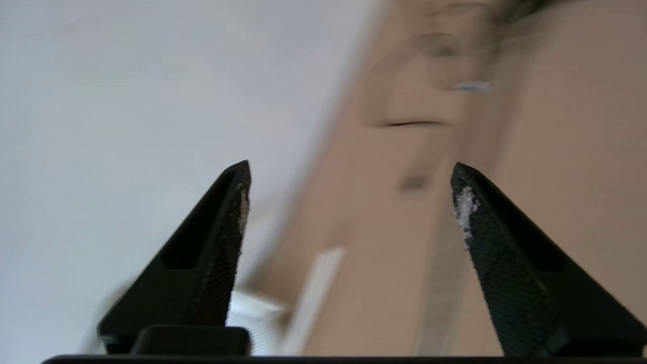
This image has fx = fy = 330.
Prompt: i need the depth for the spot at 448,155
(A) 0.055 m (B) 0.106 m (C) 0.204 m (D) 0.395 m
Response: D

Prompt: depth check: the spot at 133,230 vs the spot at 573,174, which is farther
(A) the spot at 133,230 (B) the spot at 573,174
Response: A

Prompt: What's the range from the camera to the spot at 263,244?
(A) 0.498 m (B) 0.347 m (C) 1.024 m (D) 0.714 m
Response: A

Prompt: When you look at this photo, can you tell me which of the two, the spot at 375,218 or the spot at 51,197, is positioned farther away from the camera that took it?
(A) the spot at 375,218 (B) the spot at 51,197
Response: A

Prompt: From this vantage point, how far off is the spot at 159,135?
(A) 1.651 m (B) 0.378 m (C) 0.790 m
Response: B

Prompt: distance the spot at 133,230 and the spot at 448,155
(A) 0.380 m (B) 0.201 m (C) 0.716 m
Response: A

